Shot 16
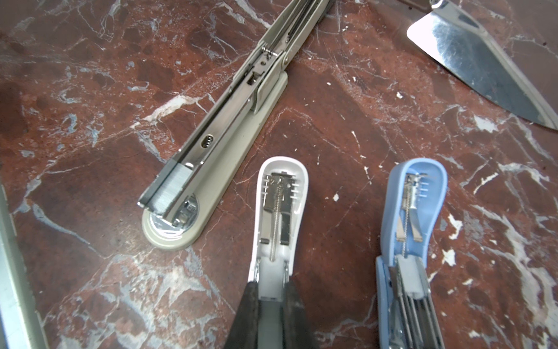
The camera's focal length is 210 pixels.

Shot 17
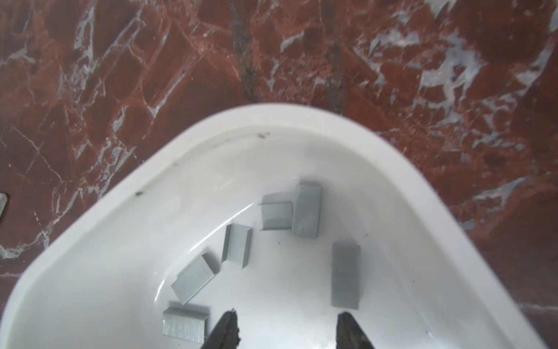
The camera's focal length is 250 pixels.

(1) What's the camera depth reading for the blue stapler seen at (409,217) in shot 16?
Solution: approximately 0.131 metres
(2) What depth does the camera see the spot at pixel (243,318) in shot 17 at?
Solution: approximately 0.130 metres
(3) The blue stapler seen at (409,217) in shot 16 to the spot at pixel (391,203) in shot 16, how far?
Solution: approximately 0.015 metres
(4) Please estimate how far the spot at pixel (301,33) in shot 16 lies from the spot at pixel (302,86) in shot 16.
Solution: approximately 0.038 metres
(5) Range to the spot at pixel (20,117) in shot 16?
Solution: approximately 0.140 metres
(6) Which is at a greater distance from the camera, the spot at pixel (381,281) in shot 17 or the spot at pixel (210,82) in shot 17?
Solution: the spot at pixel (210,82) in shot 17
